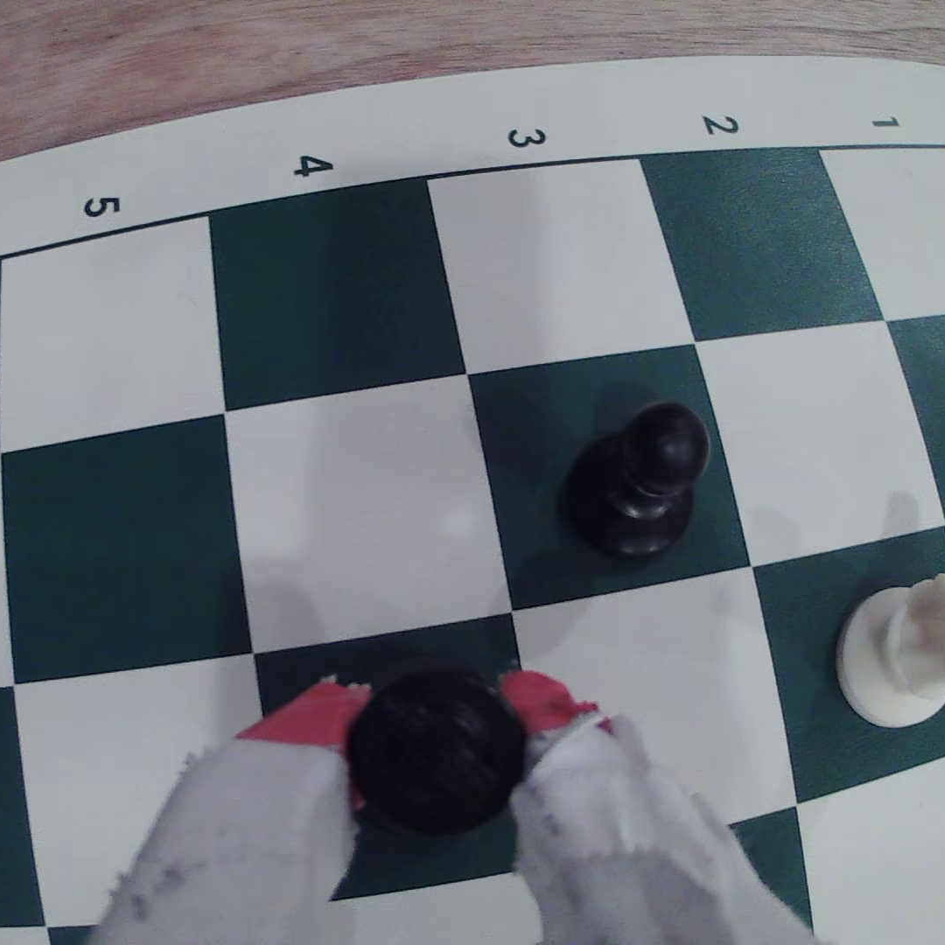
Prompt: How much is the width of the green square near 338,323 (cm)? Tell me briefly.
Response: Edge to edge, the green square near 338,323 spans 3.6 cm.

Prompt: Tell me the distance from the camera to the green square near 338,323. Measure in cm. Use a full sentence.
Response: The camera's distance to the green square near 338,323 comes out to 16.6 cm.

